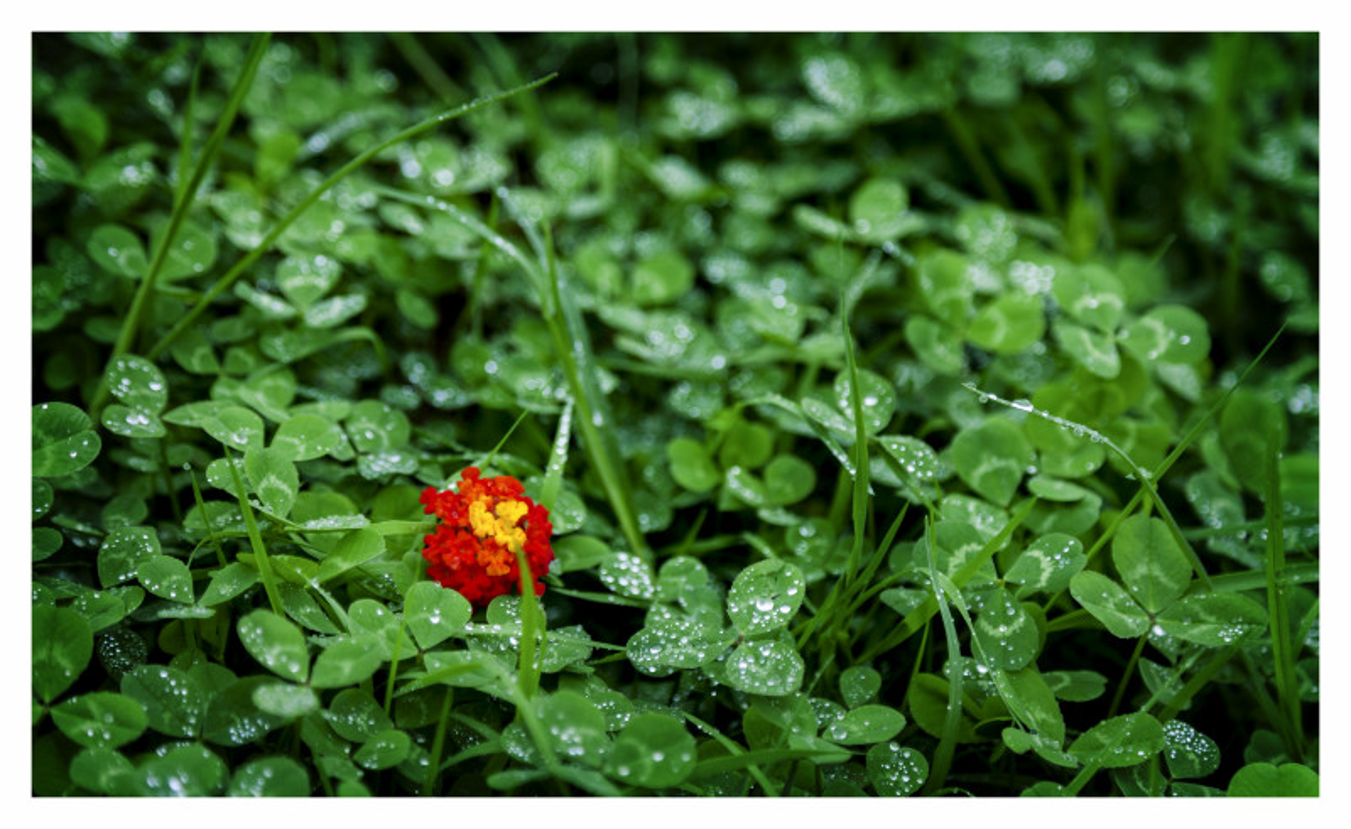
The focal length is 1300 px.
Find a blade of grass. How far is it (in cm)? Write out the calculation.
Position in the image: (316, 196)
Endpoints: (147, 355), (553, 75)
Size in pixels = √((553 - 147)² + (355 - 75)²) = 493 px
Physical size ≈ 11.7 cm
Depth = focal length · physical size / size in pixels = 1300 · 11.7 / 493 = 30.9 cm
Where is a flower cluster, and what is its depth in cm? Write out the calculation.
Position in the image: (485, 536)
Endpoints: (423, 492), (542, 583)
Size in pixels = √((542 - 423)² + (583 - 492)²) = 150 px
Physical size ≈ 3.1 cm
Depth = focal length · physical size / size in pixels = 1300 · 3.1 / 150 = 26.9 cm
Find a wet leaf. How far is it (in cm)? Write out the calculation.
Position in the image: (58, 650)
Endpoints: (49, 701), (65, 608)
Size in pixels = √((65 - 49)² + (701 - 608)²) = 94 px
Physical size ≈ 1.8 cm
Depth = focal length · physical size / size in pixels = 1300 · 1.8 / 94 = 24.9 cm
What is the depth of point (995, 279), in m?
0.365
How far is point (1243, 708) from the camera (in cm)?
29.1
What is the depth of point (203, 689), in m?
0.251
